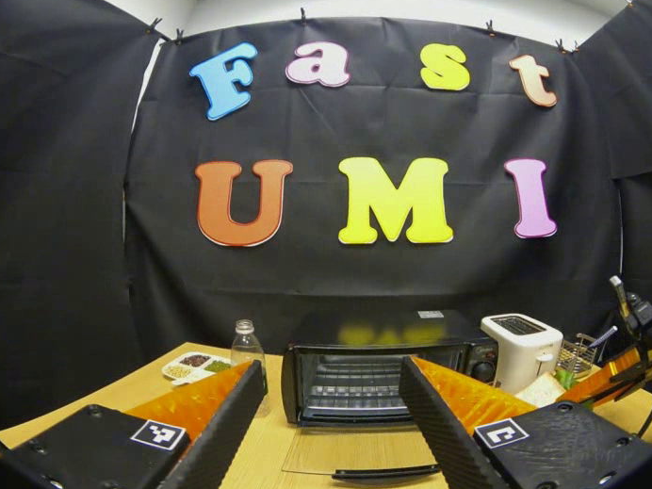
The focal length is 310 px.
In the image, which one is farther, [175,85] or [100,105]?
[175,85]

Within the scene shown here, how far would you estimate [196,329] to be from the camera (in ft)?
2.947

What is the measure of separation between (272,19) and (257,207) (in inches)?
37.04

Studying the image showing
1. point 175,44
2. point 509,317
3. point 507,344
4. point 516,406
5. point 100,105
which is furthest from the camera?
point 175,44

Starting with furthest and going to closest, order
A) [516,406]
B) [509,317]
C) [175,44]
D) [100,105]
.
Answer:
[175,44] → [100,105] → [509,317] → [516,406]

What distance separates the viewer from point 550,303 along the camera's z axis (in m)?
0.754

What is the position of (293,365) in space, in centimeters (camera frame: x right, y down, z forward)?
(-4.9, 20.3, 41.2)

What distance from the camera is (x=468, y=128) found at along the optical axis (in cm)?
84.9

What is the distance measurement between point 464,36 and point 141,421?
4.666ft

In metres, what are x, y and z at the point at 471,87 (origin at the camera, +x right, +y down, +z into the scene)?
(0.517, -0.633, 0.846)

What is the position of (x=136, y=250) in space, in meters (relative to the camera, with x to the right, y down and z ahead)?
(-0.638, 0.027, 0.871)

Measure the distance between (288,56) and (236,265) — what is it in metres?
0.844

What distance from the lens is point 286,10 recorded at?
0.911 meters

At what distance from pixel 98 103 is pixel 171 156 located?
0.360 meters

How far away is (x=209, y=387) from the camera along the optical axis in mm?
110

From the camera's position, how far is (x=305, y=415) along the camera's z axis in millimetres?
434

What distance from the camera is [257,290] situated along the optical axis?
872 mm

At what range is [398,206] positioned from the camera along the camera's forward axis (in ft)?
2.808

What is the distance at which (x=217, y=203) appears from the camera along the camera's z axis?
34.76 inches

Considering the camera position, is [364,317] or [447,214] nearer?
[364,317]

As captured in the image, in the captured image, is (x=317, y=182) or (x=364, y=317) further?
(x=317, y=182)

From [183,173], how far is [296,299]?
0.582m

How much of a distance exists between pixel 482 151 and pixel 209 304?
40.62 inches
